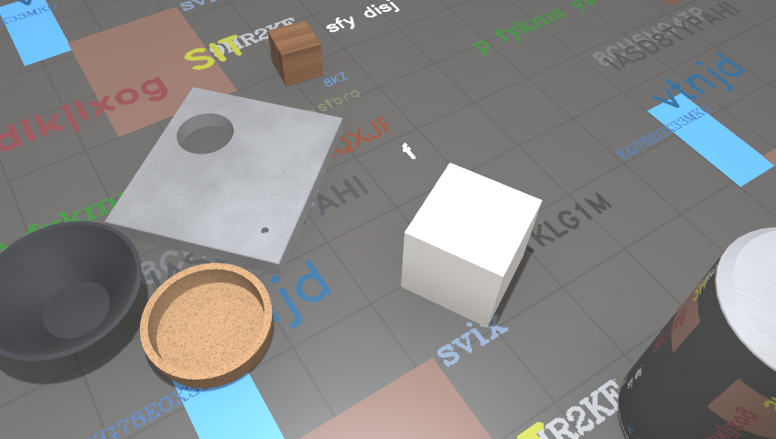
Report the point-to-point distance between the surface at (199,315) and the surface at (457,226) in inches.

6 in.

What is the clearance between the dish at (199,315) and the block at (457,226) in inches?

3 in.

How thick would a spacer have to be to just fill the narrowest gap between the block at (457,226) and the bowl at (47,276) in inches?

5 in.

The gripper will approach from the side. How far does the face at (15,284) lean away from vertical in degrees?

42 deg.

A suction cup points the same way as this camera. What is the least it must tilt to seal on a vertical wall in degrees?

54 deg.

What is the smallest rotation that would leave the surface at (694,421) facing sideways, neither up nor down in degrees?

0 deg.

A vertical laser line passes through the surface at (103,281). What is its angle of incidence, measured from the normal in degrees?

44 deg.

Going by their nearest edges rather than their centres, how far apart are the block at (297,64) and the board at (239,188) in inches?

1 in.

